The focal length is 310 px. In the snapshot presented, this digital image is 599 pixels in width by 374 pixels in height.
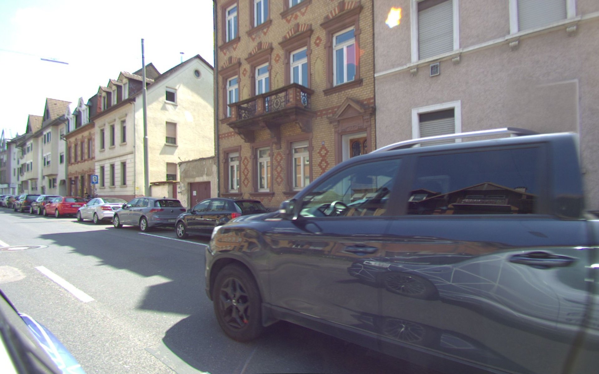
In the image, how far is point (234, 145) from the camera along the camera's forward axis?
49.6ft

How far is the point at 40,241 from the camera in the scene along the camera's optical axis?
33.6 feet

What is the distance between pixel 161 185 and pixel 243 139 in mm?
9091

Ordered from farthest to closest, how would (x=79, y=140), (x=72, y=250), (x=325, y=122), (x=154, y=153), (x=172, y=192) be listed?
(x=79, y=140)
(x=154, y=153)
(x=172, y=192)
(x=325, y=122)
(x=72, y=250)

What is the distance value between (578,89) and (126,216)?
1561cm

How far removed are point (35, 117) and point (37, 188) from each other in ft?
35.6

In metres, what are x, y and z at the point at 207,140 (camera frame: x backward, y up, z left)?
(-27.84, 3.95, 7.77)

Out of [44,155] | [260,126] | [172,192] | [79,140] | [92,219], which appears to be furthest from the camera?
[44,155]

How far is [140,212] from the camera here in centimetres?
1287

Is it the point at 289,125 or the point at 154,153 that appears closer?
the point at 289,125

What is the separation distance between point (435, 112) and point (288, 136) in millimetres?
5749

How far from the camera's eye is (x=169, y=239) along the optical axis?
35.5 ft

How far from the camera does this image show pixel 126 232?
1324 centimetres

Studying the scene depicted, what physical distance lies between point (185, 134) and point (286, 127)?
1606 centimetres

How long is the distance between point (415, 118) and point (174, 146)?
20819mm

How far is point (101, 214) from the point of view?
1609cm

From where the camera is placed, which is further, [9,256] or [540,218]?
[9,256]

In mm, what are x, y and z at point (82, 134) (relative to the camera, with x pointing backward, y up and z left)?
(-31205, 5001, 21299)

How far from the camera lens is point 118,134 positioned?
25.0 m

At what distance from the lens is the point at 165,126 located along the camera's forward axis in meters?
25.0

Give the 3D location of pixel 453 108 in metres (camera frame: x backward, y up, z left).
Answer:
(-8.73, 2.10, -4.45)

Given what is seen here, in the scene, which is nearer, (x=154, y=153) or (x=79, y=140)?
(x=154, y=153)

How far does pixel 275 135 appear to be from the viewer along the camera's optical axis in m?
12.9
